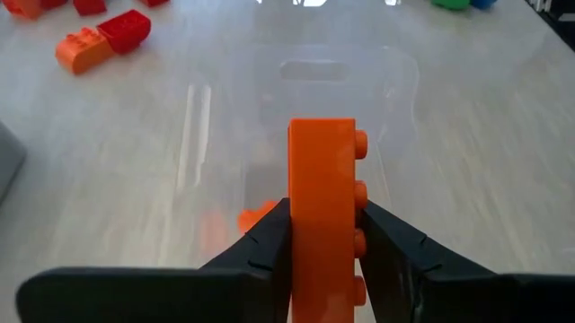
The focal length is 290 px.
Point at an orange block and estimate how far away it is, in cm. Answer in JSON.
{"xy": [84, 49], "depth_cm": 29.4}
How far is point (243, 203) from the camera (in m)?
0.230
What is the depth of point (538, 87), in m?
0.319
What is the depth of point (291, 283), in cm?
8.7
